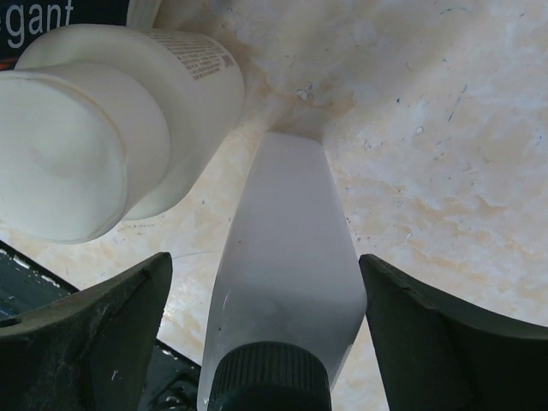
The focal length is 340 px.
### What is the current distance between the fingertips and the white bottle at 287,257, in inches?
Around 1.9 inches.

